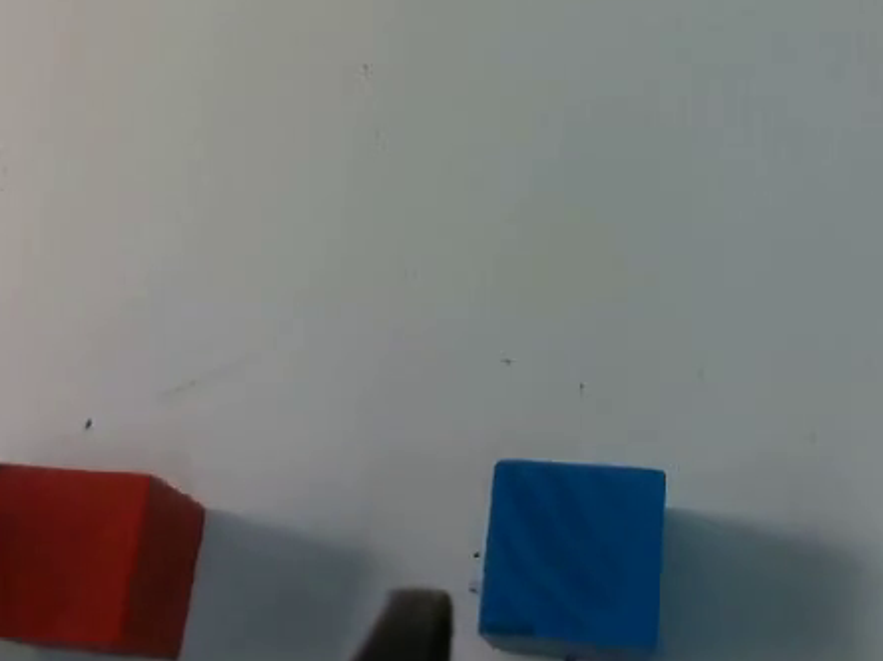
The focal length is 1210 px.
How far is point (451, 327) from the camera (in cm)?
41.6
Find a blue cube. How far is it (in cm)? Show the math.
Pixel: (577, 560)
Edges: (483, 558), (662, 568)
Apparent size = sqrt((662 - 483)^2 + (568 - 558)^2) = 179 px
True size ≈ 4.9 cm
Distance from the camera = focal length * true size / apparent size = 1210 * 4.9 / 179 = 33.1 cm
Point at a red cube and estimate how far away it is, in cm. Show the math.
Pixel: (78, 560)
Edges: (65, 647), (97, 471)
Apparent size = sqrt((97 - 65)^2 + (647 - 471)^2) = 179 px
True size ≈ 5.0 cm
Distance from the camera = focal length * true size / apparent size = 1210 * 5.0 / 179 = 33.8 cm
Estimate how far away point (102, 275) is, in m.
0.436
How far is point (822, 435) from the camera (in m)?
0.390
